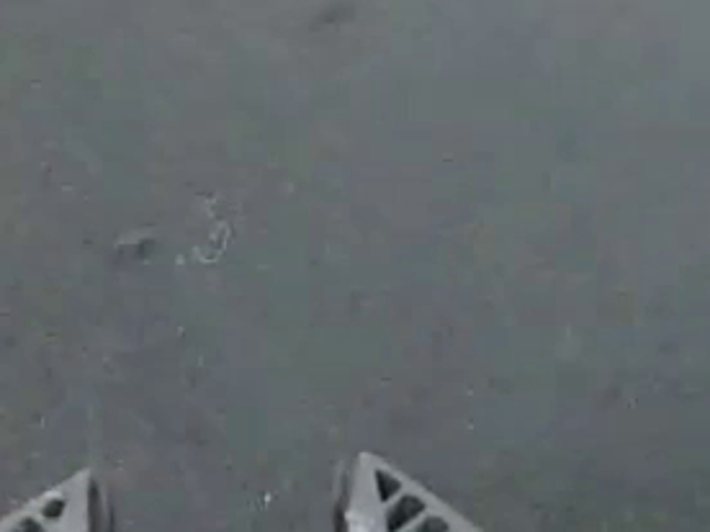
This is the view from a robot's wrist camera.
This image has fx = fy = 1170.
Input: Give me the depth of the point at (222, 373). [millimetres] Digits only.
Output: 275
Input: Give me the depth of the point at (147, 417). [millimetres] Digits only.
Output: 266
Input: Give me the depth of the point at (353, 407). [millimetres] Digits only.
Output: 272
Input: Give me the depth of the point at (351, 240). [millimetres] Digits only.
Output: 304
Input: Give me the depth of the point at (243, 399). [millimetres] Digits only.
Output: 271
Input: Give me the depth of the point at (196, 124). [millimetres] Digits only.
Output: 328
